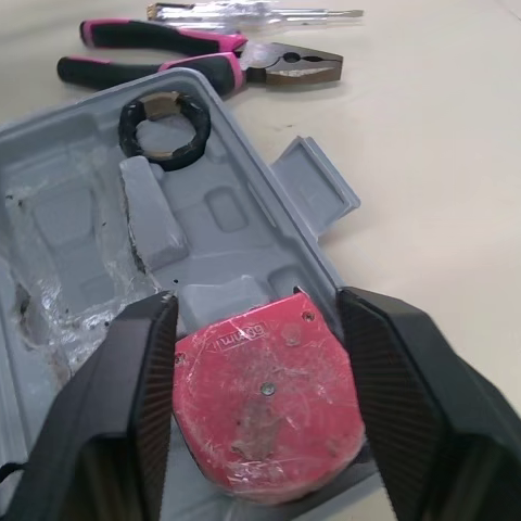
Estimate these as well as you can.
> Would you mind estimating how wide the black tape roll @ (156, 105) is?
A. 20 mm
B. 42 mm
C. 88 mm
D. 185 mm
B
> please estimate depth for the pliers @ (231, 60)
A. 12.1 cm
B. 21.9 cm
B
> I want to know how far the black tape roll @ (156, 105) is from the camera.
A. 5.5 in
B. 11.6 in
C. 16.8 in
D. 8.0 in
D
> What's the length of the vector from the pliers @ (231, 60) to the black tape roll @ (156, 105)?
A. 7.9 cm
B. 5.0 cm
B
